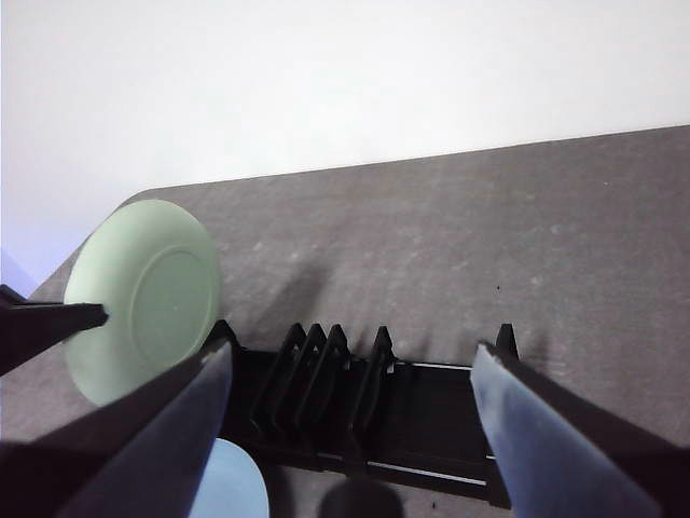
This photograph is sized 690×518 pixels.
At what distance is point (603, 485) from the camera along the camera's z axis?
78 millimetres

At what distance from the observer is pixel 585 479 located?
0.082 meters

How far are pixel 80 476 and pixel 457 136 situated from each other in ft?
2.446

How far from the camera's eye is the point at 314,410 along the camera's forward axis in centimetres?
42.8

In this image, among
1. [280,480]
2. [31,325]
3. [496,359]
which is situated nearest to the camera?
[496,359]

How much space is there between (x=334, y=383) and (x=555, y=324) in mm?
224

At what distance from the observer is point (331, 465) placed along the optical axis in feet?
1.421

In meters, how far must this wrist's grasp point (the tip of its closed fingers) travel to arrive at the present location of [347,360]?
0.373

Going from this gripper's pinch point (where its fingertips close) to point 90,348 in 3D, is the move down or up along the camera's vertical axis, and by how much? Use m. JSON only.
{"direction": "down", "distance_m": 0.043}

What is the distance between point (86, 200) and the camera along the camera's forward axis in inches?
43.98

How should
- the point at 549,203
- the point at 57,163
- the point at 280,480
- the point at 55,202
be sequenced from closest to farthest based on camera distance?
the point at 280,480, the point at 549,203, the point at 57,163, the point at 55,202

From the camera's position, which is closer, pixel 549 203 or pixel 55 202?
pixel 549 203

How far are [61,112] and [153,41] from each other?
0.991 feet

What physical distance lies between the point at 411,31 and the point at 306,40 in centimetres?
15.8

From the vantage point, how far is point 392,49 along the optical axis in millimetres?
693

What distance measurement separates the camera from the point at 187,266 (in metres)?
0.453

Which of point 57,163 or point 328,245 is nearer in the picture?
point 328,245

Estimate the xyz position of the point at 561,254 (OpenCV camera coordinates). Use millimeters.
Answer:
(231, -4, 543)

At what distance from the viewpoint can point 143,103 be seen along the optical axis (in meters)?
0.889

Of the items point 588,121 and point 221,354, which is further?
point 588,121

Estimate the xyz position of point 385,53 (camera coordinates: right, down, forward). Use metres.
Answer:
(0.046, -0.293, 0.701)

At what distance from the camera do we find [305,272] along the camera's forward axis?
665mm

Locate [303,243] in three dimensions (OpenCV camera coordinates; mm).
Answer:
(-74, -21, 717)

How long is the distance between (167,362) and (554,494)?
0.409 meters

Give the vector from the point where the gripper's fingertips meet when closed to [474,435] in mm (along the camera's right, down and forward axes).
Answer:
(104, 126, 283)

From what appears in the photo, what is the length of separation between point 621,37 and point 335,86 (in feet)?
1.283

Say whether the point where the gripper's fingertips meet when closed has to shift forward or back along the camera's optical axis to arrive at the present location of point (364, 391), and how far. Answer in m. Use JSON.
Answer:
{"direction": "forward", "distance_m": 0.274}
